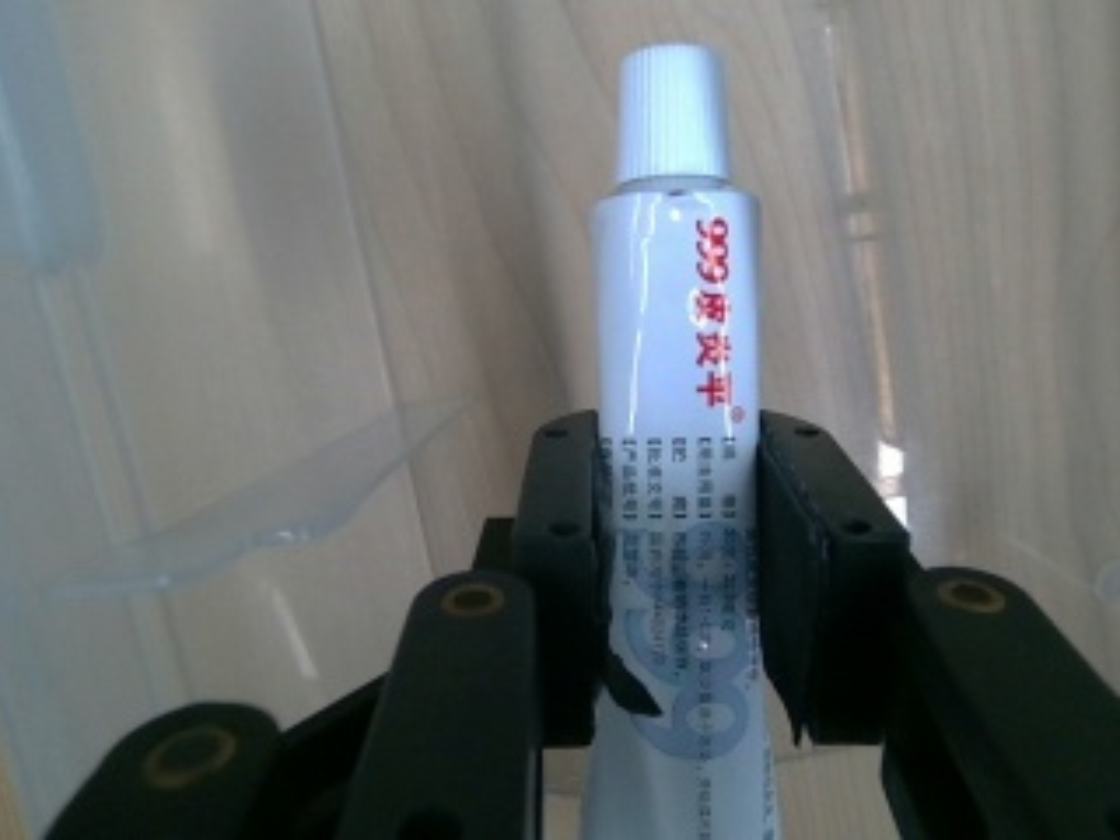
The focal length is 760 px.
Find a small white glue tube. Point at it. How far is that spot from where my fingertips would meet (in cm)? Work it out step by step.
Where the fingertips would meet: at (671, 464), depth ≈ 11.2 cm
Small white glue tube: at (680, 750), depth ≈ 8.7 cm
Forward = object depth - fingertip depth = 8.7 - 11.2 = -2.5 cm
Right of the fingertips ≈ -0.1 cm
Down from the fingertips ≈ 3.1 cm
Distance = sqrt(forward^2 + right^2 + down^2) = sqrt((-2.5)^2 + (-0.1)^2 + 3.1^2) = 4.0 cm
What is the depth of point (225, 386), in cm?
15.3
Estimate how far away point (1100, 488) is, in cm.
16.4
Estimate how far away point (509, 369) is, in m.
0.155
